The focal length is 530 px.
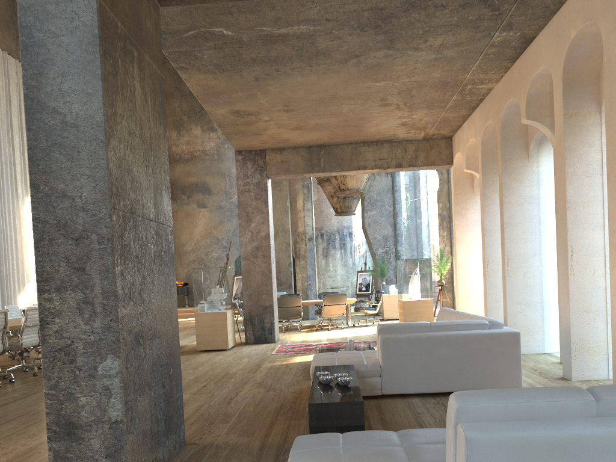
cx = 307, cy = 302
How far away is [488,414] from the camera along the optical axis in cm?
198

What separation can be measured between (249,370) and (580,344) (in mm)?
4093

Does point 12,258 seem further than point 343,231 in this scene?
No

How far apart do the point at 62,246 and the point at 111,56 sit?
1101mm

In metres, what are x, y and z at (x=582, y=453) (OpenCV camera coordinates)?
(0.96, 0.53, 1.85)

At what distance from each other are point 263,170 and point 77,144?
783 cm

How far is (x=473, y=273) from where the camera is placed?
34.2 ft

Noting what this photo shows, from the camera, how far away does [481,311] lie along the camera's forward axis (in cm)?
1044

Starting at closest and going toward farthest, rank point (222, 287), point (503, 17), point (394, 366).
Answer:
1. point (394, 366)
2. point (503, 17)
3. point (222, 287)

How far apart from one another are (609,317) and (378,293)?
26.9ft

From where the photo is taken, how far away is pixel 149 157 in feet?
11.5

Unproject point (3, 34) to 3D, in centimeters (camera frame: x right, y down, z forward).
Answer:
(-943, -829, 1636)

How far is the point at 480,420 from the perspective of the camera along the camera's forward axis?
6.52 feet

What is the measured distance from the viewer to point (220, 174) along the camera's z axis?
2413 cm

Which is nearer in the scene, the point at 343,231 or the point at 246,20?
the point at 246,20

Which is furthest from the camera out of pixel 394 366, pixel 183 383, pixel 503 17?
pixel 183 383

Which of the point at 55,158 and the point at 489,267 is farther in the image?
the point at 489,267

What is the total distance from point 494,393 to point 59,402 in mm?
2268

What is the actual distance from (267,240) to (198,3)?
6.71m

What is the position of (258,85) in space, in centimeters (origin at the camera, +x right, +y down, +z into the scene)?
(-66, -291, 710)

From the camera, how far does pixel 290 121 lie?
8.76 metres

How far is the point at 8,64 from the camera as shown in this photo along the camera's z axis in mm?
16250

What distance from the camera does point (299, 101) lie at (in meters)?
7.82
